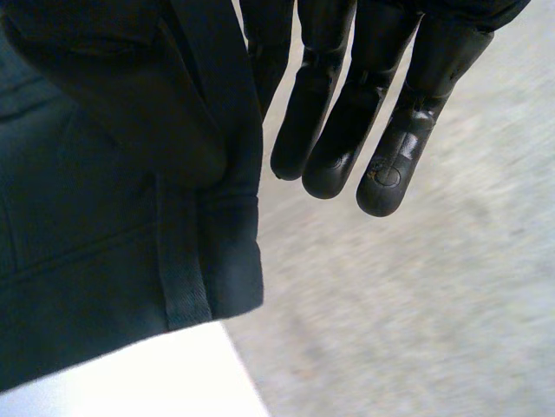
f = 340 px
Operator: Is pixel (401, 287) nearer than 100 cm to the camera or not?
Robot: yes
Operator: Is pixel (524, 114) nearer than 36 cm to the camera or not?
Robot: no
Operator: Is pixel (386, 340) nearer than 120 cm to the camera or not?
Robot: yes
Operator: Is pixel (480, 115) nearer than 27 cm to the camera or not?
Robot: no
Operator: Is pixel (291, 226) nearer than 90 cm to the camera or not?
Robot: yes
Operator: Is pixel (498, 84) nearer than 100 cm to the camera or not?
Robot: yes
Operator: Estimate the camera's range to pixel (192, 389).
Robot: 56.3 cm
